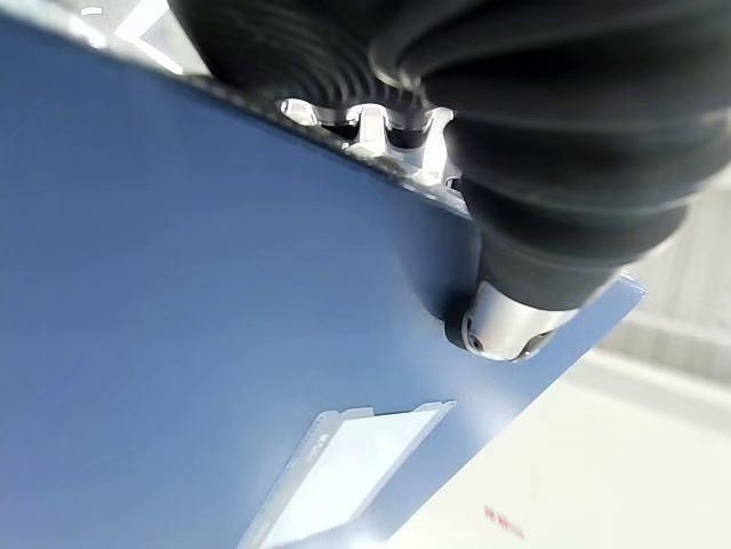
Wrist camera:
Quick one: point x=78, y=308 nearer the lens than point x=581, y=352? Yes or no?
Answer: Yes.
camera distance: point x=358, y=82 less than point x=454, y=174? Yes or no?
Answer: Yes.
If you stretched a string from point x=454, y=174 straight to point x=581, y=352, how long would it be? Report lengths in centimetres.
Answer: 12.7 cm.
